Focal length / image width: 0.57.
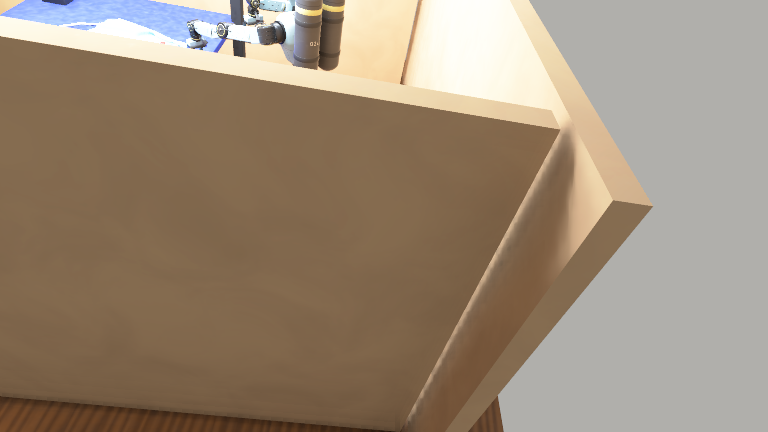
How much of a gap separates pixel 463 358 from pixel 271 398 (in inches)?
37.34

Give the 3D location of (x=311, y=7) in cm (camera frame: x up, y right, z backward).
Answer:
(108.1, -37.6, -229.5)

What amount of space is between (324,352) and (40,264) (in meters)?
0.952

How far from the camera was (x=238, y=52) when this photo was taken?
11.648 feet

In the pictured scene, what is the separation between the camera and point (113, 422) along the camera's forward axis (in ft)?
6.628

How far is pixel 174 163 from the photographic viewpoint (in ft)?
3.456

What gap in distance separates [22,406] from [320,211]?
1910mm

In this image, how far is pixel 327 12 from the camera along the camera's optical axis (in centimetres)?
241.8

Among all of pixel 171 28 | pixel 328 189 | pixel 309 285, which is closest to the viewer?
pixel 328 189

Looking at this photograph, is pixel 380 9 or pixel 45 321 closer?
pixel 45 321

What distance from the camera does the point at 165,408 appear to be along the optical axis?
2.070m

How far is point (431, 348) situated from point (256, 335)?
638 millimetres

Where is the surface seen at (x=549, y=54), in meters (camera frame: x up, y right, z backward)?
(0.461, 0.472, -1.262)

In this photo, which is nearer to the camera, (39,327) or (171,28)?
(39,327)

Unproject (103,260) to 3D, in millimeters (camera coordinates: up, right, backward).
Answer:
(-132, -833, -1315)

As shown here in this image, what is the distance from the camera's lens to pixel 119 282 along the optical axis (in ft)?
4.559

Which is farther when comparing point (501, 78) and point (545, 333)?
point (501, 78)

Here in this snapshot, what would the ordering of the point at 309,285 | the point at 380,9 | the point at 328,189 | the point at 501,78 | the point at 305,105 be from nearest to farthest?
the point at 305,105, the point at 328,189, the point at 309,285, the point at 501,78, the point at 380,9

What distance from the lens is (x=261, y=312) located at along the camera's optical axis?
4.886 ft

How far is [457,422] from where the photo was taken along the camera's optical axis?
1.549 metres

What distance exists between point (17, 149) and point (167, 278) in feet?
1.700

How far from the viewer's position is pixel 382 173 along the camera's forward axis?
106.0cm

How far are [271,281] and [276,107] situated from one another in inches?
24.39
